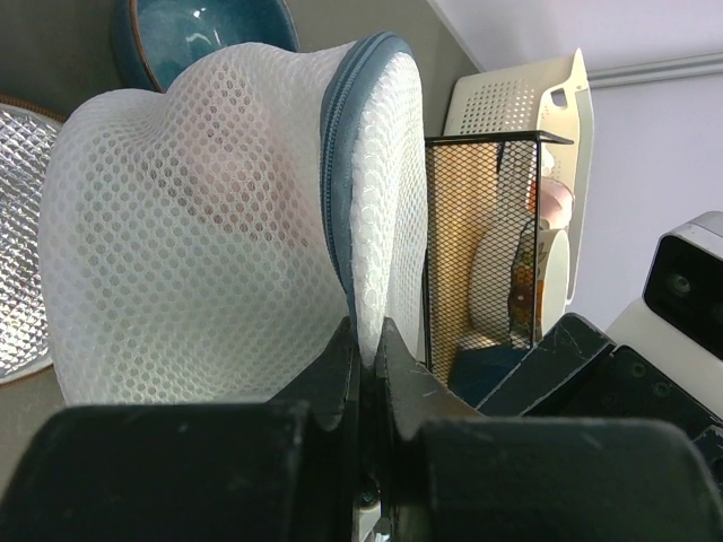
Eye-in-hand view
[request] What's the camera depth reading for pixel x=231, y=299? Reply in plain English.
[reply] Roughly 5.7 inches from the viewpoint.
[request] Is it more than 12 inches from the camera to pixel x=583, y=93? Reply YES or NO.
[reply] YES.
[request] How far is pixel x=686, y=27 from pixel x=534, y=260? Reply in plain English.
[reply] It's about 24.9 inches.
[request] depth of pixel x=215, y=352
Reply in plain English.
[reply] I'd estimate 5.6 inches.
